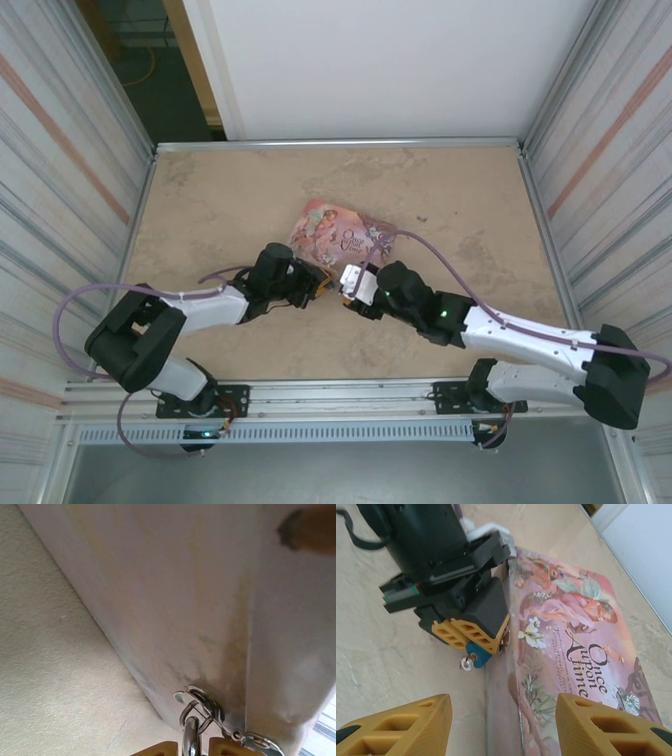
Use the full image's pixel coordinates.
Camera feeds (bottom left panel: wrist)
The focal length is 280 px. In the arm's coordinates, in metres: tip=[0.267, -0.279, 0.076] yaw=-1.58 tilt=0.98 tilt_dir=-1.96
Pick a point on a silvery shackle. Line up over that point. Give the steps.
Silvery shackle: at (190, 739)
Where the gripper would land: (78, 673)
Gap right in the image ≈ -0.003 m
Gap up in the image ≈ 0.015 m (measured in the arm's xy plane; from this camera angle, the point appears below the landing spot)
Image right, in the arm's axes = (cos(yaw), sin(yaw)) = (cos(-1.58), sin(-1.58)) = (-0.009, -1.000)
Image up, in the arm's axes = (-sin(yaw), cos(yaw)) = (1.000, -0.009)
Move = gap right × image right + gap up × image up = -0.003 × (-0.009, -1.000) + 0.015 × (1.000, -0.009) = (0.015, 0.003) m
Target = tip + move = (0.267, -0.279) + (0.015, 0.003) = (0.282, -0.276) m
Distance to move = √(0.015² + 0.003²) = 0.015 m
Already lined up (within 0.02 m)? 0.015 < 0.02, so yes
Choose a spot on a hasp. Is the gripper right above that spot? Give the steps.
Hasp: at (202, 701)
Where the gripper would land: (78, 673)
Gap right in the image ≈ 0.011 m
Gap up in the image ≈ 0.014 m (measured in the arm's xy plane; from this camera angle, the point appears below the landing spot)
Image right, in the arm's axes = (cos(yaw), sin(yaw)) = (cos(-1.58), sin(-1.58)) = (-0.009, -1.000)
Image up, in the arm's axes = (-sin(yaw), cos(yaw)) = (1.000, -0.009)
Move = gap right × image right + gap up × image up = 0.011 × (-0.009, -1.000) + 0.014 × (1.000, -0.009) = (0.014, -0.011) m
Target = tip + move = (0.267, -0.279) + (0.014, -0.011) = (0.281, -0.290) m
Distance to move = √(0.014² + (-0.011)²) = 0.018 m
Lined up (within 0.02 m)? 0.018 < 0.02, so yes
